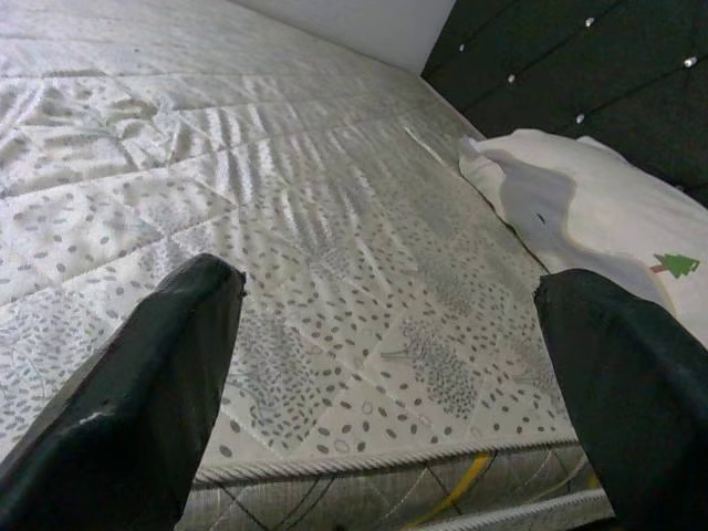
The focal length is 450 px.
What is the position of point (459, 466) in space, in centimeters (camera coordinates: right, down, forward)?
(8.0, 15.8, 34.4)

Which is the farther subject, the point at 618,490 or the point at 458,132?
the point at 458,132

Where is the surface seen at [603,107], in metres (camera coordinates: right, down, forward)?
(0.544, -0.336, 0.981)

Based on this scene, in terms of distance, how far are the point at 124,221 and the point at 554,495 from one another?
0.463 m

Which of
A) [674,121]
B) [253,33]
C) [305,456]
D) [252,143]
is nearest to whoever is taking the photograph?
[305,456]

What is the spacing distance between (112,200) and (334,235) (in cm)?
22.7

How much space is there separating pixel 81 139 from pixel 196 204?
13.6cm

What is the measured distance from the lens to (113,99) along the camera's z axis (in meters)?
0.547

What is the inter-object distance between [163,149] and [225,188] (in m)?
0.086

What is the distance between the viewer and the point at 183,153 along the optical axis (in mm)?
515

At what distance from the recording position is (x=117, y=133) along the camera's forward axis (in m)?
0.489

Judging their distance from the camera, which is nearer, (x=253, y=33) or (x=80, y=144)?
(x=80, y=144)

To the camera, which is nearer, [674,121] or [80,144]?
[80,144]

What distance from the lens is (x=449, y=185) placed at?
0.844 meters

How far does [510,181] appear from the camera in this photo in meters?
0.806

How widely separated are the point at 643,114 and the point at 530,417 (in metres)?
0.788

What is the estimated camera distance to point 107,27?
71.3 centimetres

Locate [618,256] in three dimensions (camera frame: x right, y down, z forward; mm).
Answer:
(367, -6, 623)

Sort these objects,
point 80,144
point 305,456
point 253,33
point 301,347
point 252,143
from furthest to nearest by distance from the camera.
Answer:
1. point 253,33
2. point 252,143
3. point 80,144
4. point 301,347
5. point 305,456

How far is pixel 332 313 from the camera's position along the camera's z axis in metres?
0.405

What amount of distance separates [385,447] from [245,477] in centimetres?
10.4

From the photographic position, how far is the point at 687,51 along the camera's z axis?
85.6cm

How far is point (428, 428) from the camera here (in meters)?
0.349
